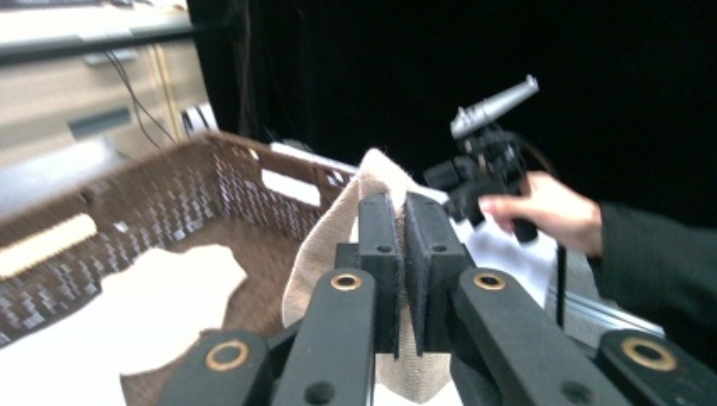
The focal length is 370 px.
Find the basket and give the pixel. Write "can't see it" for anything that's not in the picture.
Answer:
(169, 192)
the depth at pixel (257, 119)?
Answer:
5.3 feet.
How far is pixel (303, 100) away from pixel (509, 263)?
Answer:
4.6 feet.
